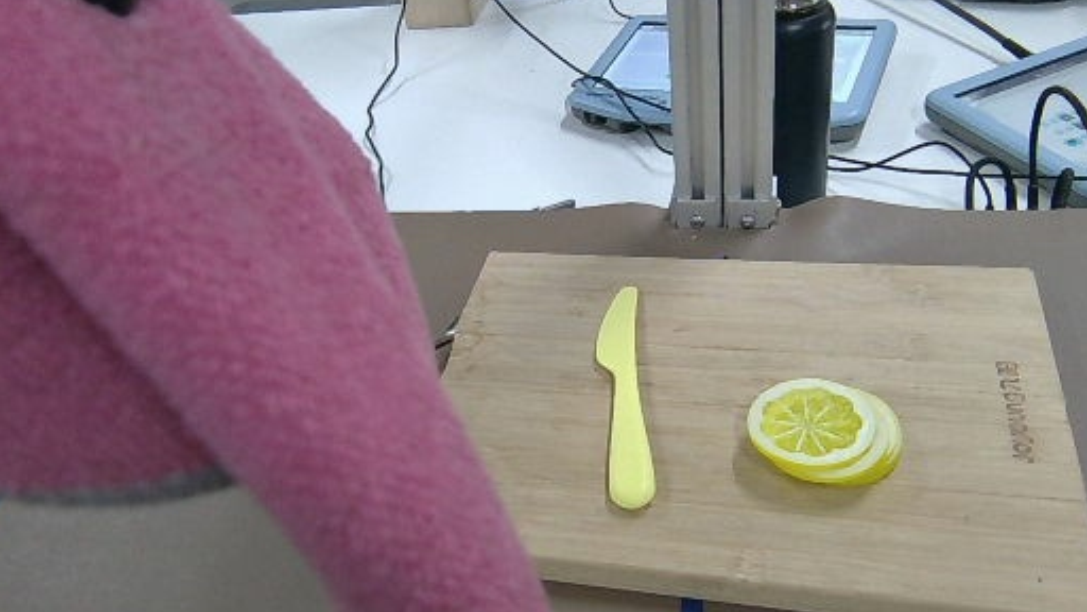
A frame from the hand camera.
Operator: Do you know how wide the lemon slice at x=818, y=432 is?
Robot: Approximately 7.0 centimeters.
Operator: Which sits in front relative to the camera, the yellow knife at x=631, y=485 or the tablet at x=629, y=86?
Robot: The yellow knife.
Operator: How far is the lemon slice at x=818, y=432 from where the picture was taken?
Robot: Approximately 46.2 centimeters.
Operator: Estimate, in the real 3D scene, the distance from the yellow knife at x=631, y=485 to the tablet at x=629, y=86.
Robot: Approximately 64.1 centimeters.
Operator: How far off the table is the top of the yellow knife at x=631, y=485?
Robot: Approximately 2.3 centimeters.
